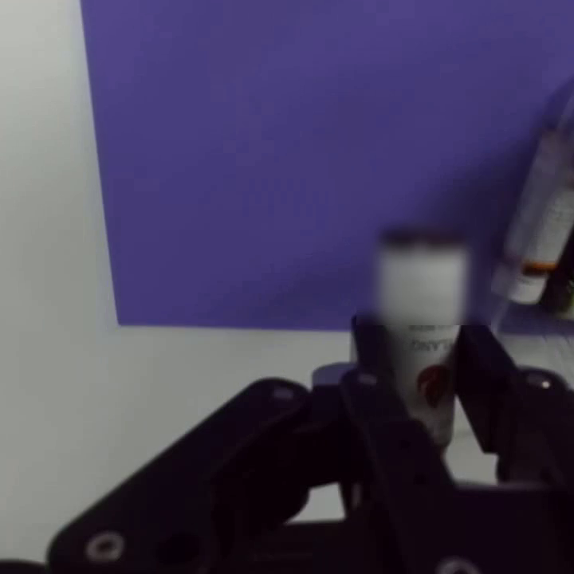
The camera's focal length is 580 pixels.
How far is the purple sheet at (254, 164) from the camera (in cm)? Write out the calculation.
Physical size ≈ 18.1 cm
Opposite edges: (100, 164), (528, 164)
Size in pixels = 528 - 100 = 428 px
Distance from the camera = focal length · physical size / size in pixels = 580 · 18.1 / 428 = 24.5 cm
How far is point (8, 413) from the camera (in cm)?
30.8
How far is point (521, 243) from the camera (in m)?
0.250
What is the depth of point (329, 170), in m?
0.250
